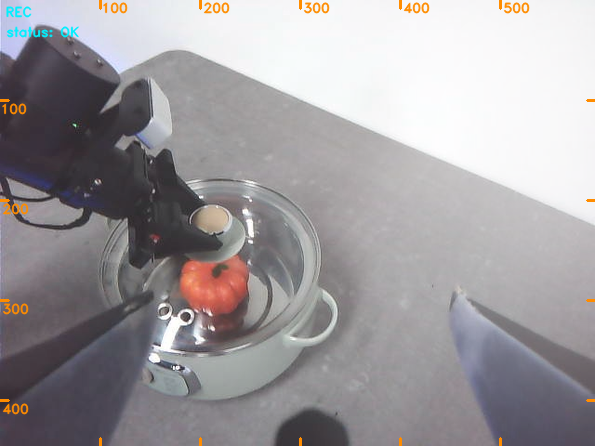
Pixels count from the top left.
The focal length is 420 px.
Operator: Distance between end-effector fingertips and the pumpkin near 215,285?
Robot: Estimated at 35.7cm.
